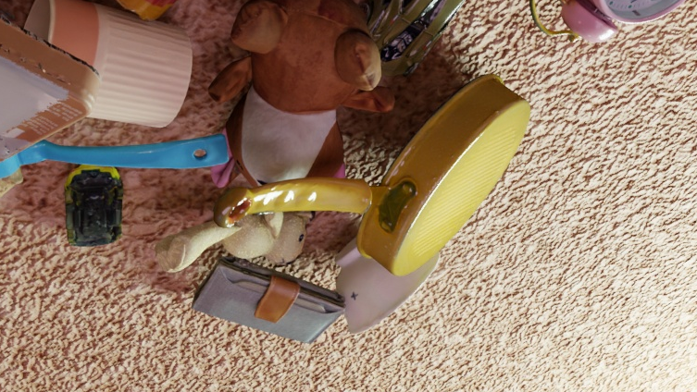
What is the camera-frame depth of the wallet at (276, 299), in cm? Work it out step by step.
Edges: (205, 280), (333, 323)
Actual size across the view ≈ 13.0 cm
Apparent size = √((333 - 205)² + (323 - 280)²) = 135 px
Focal length ≈ 850 px
Depth = focal length · actual size / apparent size = 850 · 13.0 / 135 = 81.9 cm
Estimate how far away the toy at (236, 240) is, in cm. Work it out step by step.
Edges: (155, 248), (304, 237)
Actual size across the view ≈ 13.3 cm
Apparent size = √((304 - 155)² + (248 - 237)²) = 149 px
Depth = focal length · actual size / apparent size = 850 · 13.3 / 149 = 75.9 cm
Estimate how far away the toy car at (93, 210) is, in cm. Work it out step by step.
Edges: (93, 165), (93, 246)
Actual size across the view ≈ 7.0 cm
Apparent size = 246 - 165 = 81 px
Depth = focal length · actual size / apparent size = 850 · 7.0 / 81 = 73.5 cm
